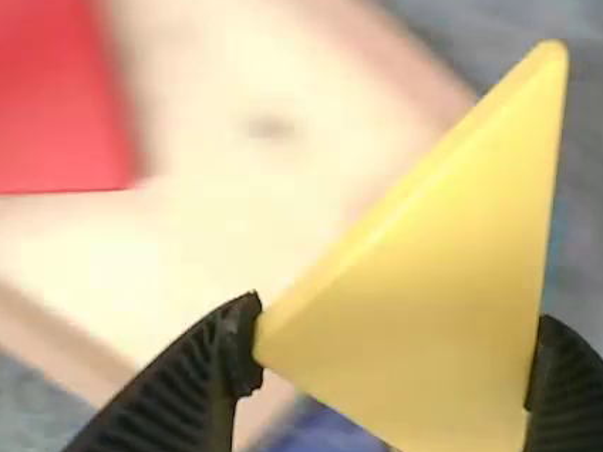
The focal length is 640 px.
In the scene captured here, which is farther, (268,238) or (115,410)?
(268,238)

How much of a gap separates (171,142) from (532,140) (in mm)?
87

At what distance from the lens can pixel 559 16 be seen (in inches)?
5.50

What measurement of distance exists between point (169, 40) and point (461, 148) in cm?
7.7

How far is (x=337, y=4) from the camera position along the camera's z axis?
13.2 centimetres

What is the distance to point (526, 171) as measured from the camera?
0.313ft

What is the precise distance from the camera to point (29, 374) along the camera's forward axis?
0.585ft

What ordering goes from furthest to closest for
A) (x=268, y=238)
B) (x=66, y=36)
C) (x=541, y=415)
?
1. (x=268, y=238)
2. (x=66, y=36)
3. (x=541, y=415)

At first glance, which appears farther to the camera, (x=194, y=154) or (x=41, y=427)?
(x=41, y=427)

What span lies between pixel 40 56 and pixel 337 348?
0.086 metres

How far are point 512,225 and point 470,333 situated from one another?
0.067 feet

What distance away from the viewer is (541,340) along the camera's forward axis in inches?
4.27

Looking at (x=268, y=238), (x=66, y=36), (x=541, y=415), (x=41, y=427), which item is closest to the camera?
(x=541, y=415)

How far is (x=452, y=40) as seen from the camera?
0.467ft

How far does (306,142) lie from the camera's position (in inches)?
5.80

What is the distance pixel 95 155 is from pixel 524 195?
3.60 inches

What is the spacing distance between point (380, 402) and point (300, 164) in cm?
6.0

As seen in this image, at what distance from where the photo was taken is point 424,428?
116 mm

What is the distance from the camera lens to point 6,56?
137 millimetres

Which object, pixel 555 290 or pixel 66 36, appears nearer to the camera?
pixel 66 36

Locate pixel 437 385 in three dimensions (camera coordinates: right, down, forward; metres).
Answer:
(0.024, 0.028, 0.112)

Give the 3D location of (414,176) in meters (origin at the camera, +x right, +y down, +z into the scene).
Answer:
(0.018, -0.008, 0.102)

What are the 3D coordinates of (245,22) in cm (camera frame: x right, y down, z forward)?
(-1.2, -4.4, 13.8)
